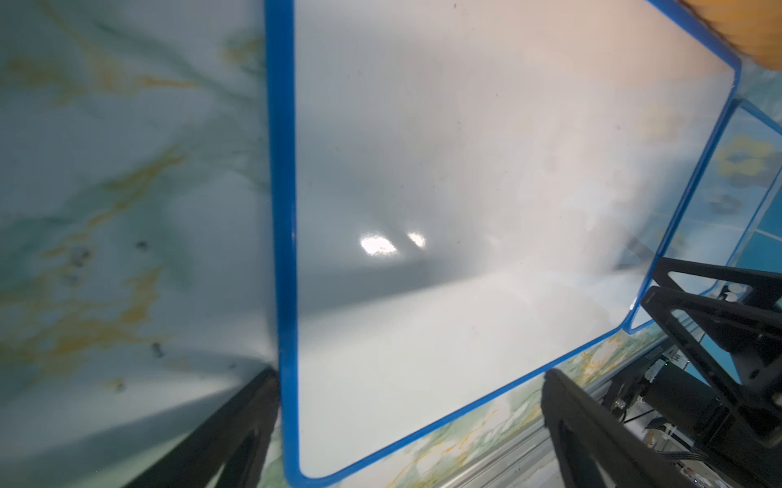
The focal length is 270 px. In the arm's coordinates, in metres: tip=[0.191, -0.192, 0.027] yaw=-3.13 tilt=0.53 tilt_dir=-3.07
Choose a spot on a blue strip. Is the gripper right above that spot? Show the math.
Blue strip: at (281, 38)
Spot straight below the gripper: (380, 344)
Offset right in the image ≈ -0.020 m
Offset up in the image ≈ 0.096 m
Image right, in the arm's axes = (cos(yaw), sin(yaw)) = (cos(-3.13), sin(-3.13)) = (-1.000, -0.012)
Image up, in the arm's axes = (-sin(yaw), cos(yaw)) = (0.012, -1.000)
Move = offset right * image right + offset up * image up = -0.020 * (-1.000, -0.012) + 0.096 * (0.012, -1.000) = (0.021, -0.096) m
New position = tip + move = (0.191, -0.192) + (0.021, -0.096) = (0.212, -0.288) m
Length of the move = sqrt(0.021^2 + (-0.096)^2) = 0.098 m
Lined up (within 0.02 m)? 0.098 >= 0.02, so no
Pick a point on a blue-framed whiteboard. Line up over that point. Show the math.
Blue-framed whiteboard: at (476, 141)
Spot straight below the gripper: (380, 344)
Offset right in the image ≈ 0.040 m
Offset up in the image ≈ 0.072 m
Image right, in the arm's axes = (cos(yaw), sin(yaw)) = (cos(-3.13), sin(-3.13)) = (-1.000, -0.012)
Image up, in the arm's axes = (-sin(yaw), cos(yaw)) = (0.012, -1.000)
Move = offset right * image right + offset up * image up = 0.040 * (-1.000, -0.012) + 0.072 * (0.012, -1.000) = (-0.039, -0.072) m
New position = tip + move = (0.191, -0.192) + (-0.039, -0.072) = (0.152, -0.264) m
Length of the move = sqrt((-0.039)^2 + (-0.072)^2) = 0.082 m
Lined up already (within 0.02 m)? 0.082 >= 0.02, so no
